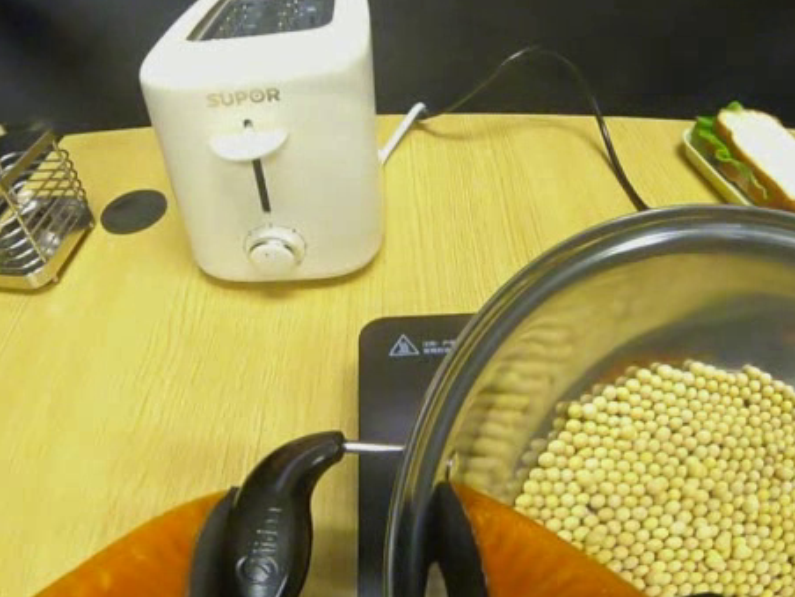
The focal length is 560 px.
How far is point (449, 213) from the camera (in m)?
0.385
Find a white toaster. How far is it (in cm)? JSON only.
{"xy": [255, 69], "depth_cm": 23.0}
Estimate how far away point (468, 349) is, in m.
0.159
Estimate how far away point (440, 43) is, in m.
0.512
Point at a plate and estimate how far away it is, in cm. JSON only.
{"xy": [716, 180], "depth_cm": 39.2}
